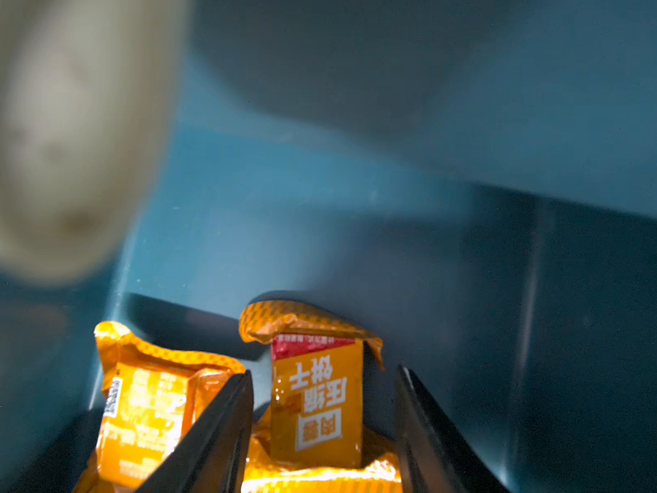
The camera is separated from the orange cookie packet at (316, 405) by 97 millimetres.
For the arm to point straight at the orange cookie packet at (316, 405), its up/down shift in the gripper's own frame is 4 millimetres down.
